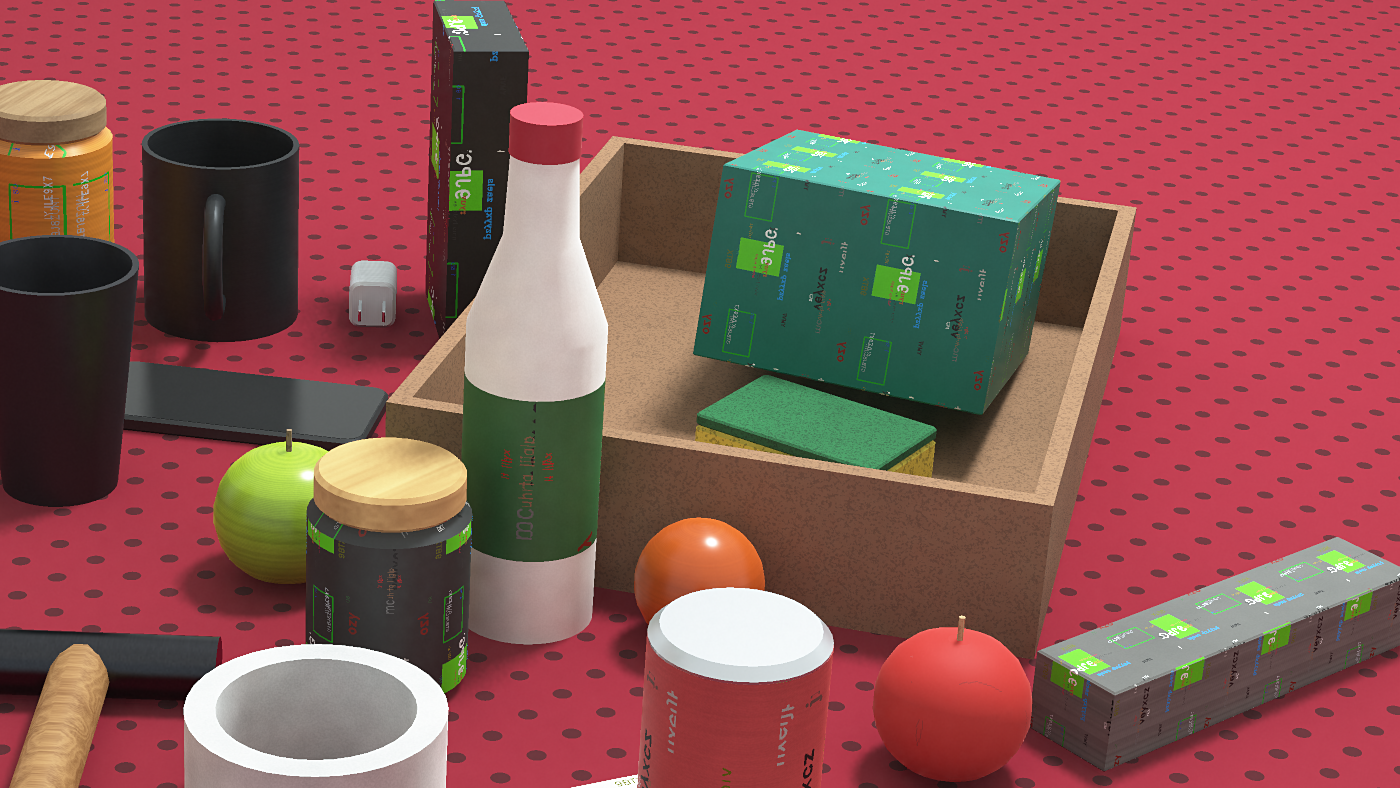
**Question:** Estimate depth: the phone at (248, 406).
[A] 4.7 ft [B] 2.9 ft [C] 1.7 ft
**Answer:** [A]

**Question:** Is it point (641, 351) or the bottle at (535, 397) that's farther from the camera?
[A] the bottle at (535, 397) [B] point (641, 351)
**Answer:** [B]

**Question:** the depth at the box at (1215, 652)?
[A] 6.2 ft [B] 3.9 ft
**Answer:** [B]

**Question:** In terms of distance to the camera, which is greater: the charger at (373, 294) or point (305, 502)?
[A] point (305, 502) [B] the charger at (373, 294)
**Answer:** [B]

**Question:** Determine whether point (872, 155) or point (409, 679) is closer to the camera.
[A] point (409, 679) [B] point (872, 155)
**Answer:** [A]

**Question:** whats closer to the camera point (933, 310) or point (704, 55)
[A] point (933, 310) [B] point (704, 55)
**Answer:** [A]

